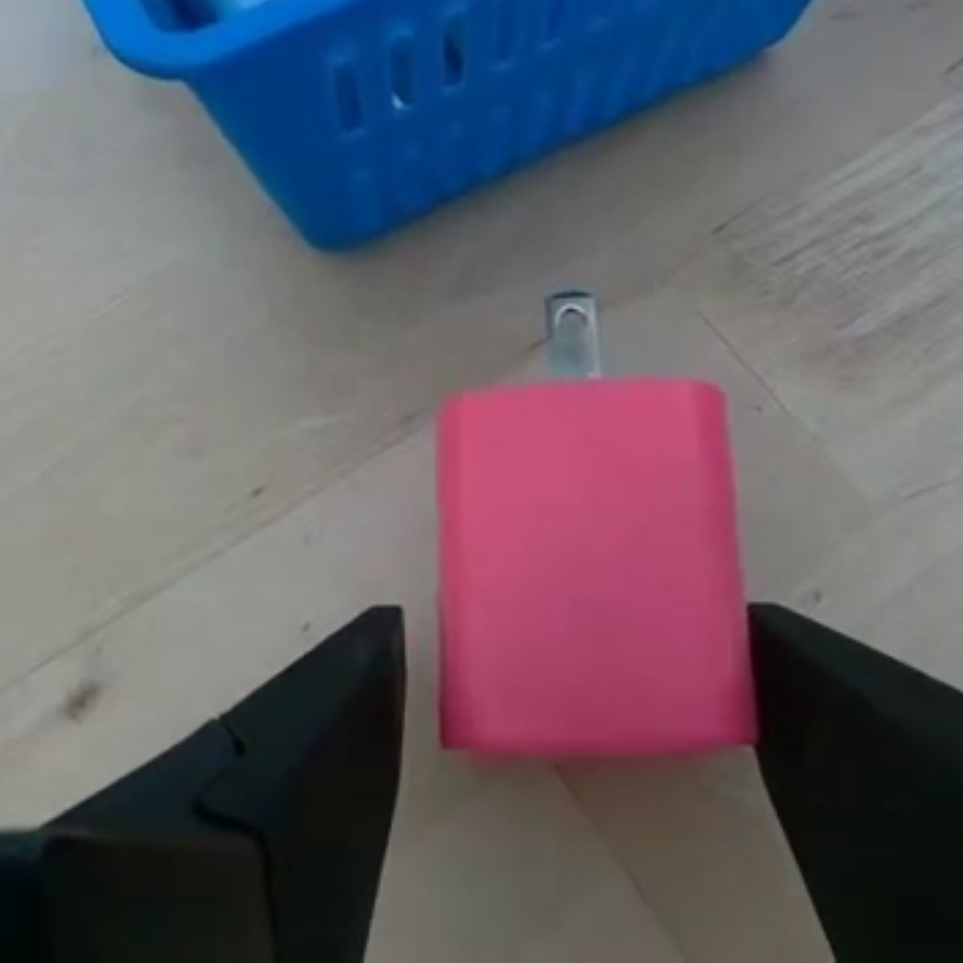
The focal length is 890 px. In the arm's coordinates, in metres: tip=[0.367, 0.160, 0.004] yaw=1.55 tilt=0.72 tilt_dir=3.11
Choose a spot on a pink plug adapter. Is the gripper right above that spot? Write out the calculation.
Pink plug adapter: at (597, 660)
Where the gripper would land: (568, 634)
Error right in the image ≈ 0.000 m
Error up in the image ≈ -0.007 m
Image right, in the arm's axes = (cos(yaw), sin(yaw)) = (cos(1.55), sin(1.55)) = (0.021, 1.000)
Image up, in the arm's axes = (-sin(yaw), cos(yaw)) = (-1.000, 0.021)
Move = error right × image right + error up × image up = 0.000 × (0.021, 1.000) + (-0.007) × (-1.000, 0.021) = (0.007, 0.000) m
Target = tip + move = (0.367, 0.160) + (0.007, 0.000) = (0.374, 0.160) m
Length of the move = √(0.007² + 0.000²) = 0.007 m
Lined up (within 0.02 m)? 0.007 < 0.02, so yes
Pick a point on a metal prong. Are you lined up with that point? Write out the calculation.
Metal prong: at (573, 315)
Where the gripper would land: (568, 634)
Error right in the image ≈ 0.003 m
Error up in the image ≈ 0.049 m
Image right, in the arm's axes = (cos(yaw), sin(yaw)) = (cos(1.55), sin(1.55)) = (0.021, 1.000)
Image up, in the arm's axes = (-sin(yaw), cos(yaw)) = (-1.000, 0.021)
Move = error right × image right + error up × image up = 0.003 × (0.021, 1.000) + 0.049 × (-1.000, 0.021) = (-0.049, 0.004) m
Target = tip + move = (0.367, 0.160) + (-0.049, 0.004) = (0.318, 0.164) m
Length of the move = √((-0.049)² + 0.004²) = 0.049 m
Lined up (within 0.02 m)? 0.049 ≥ 0.02, so no
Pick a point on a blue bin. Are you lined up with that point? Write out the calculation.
Blue bin: at (384, 86)
Where the gripper would land: (568, 634)
Error right in the image ≈ -0.022 m
Error up in the image ≈ 0.061 m
Image right, in the arm's axes = (cos(yaw), sin(yaw)) = (cos(1.55), sin(1.55)) = (0.021, 1.000)
Image up, in the arm's axes = (-sin(yaw), cos(yaw)) = (-1.000, 0.021)
Move = error right × image right + error up × image up = -0.022 × (0.021, 1.000) + 0.061 × (-1.000, 0.021) = (-0.061, -0.021) m
Target = tip + move = (0.367, 0.160) + (-0.061, -0.021) = (0.306, 0.139) m
Length of the move = √((-0.061)² + (-0.021)²) = 0.065 m
Lined up (within 0.02 m)? 0.065 ≥ 0.02, so no
